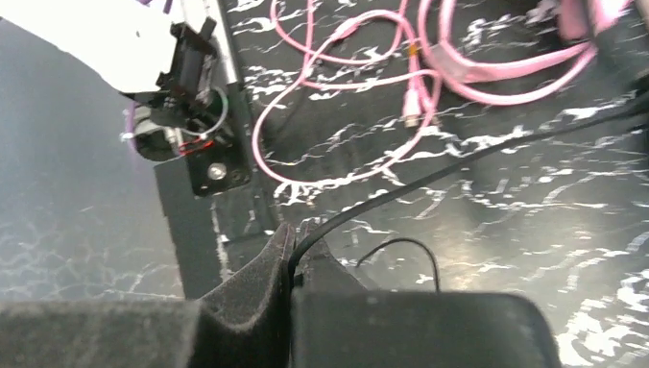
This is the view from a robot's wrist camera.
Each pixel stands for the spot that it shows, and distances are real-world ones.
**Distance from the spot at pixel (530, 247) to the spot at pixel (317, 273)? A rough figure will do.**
397 millimeters

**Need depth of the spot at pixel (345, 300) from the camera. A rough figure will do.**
34 millimeters

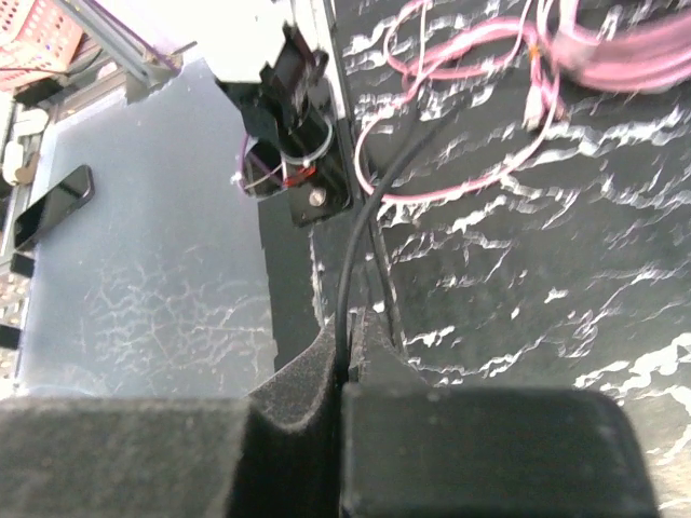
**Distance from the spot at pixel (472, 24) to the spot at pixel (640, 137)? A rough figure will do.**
236 millimeters

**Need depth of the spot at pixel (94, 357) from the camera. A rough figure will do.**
568 millimeters

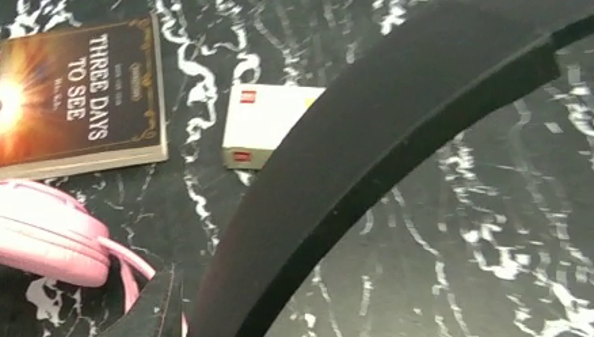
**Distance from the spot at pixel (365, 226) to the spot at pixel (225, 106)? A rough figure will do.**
145 millimeters

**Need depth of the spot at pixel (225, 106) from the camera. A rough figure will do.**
470 millimeters

